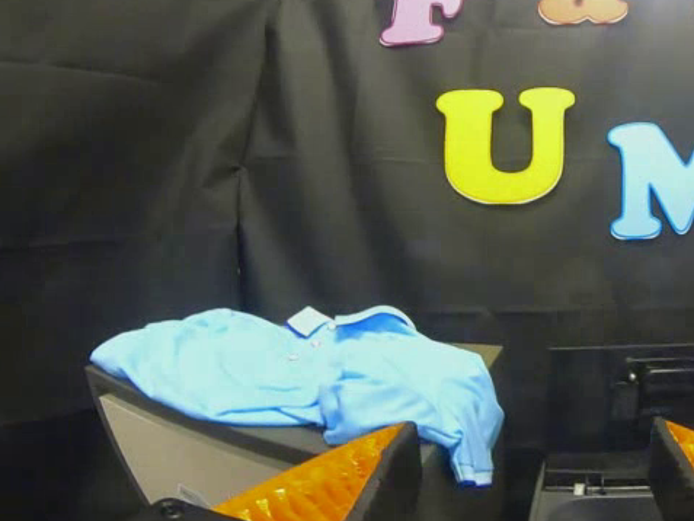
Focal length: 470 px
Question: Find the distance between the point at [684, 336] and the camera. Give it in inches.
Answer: 32.3 in.

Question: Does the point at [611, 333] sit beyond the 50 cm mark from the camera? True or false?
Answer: True.

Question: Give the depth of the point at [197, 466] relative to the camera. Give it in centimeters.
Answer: 36.8 cm.

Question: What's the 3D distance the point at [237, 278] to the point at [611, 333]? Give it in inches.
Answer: 36.4 in.

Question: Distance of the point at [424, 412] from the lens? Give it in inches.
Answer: 12.0 in.

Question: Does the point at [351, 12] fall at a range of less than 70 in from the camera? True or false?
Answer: True.

